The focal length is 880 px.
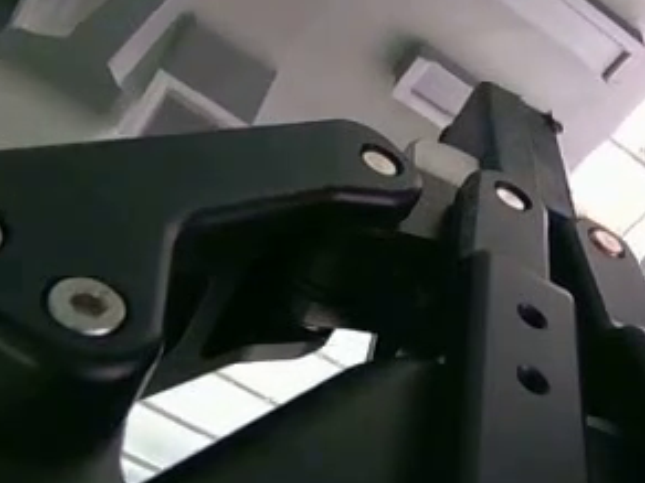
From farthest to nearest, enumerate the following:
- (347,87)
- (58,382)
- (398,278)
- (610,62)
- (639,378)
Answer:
(347,87), (610,62), (398,278), (639,378), (58,382)

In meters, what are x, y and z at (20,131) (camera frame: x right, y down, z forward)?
(-0.055, -0.021, 0.170)

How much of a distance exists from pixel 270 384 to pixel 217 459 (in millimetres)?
344

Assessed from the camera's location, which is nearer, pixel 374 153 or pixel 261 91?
pixel 374 153

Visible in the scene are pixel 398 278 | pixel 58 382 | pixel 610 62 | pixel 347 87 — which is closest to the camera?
pixel 58 382

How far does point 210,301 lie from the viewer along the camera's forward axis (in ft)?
0.344

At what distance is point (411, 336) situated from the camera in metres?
0.115

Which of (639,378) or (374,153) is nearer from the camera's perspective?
(639,378)

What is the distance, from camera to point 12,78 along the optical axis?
16.6cm

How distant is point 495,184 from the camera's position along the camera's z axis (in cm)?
12.7

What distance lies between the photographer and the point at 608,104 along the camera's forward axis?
29.3cm

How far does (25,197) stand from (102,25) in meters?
0.112

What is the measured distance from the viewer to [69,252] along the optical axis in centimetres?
8.1

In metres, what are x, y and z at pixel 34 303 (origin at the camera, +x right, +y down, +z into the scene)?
(-0.023, 0.005, 0.075)

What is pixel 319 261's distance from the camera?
113 millimetres

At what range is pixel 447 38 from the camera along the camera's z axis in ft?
0.946

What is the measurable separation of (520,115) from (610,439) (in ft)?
0.258

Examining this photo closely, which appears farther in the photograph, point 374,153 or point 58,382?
point 374,153

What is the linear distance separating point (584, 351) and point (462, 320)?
0.025m

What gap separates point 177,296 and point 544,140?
81 mm

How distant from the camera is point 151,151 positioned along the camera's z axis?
0.325ft

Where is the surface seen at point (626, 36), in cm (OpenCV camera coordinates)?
(9.7, -6.6, 26.7)

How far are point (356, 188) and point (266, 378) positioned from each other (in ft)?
1.025
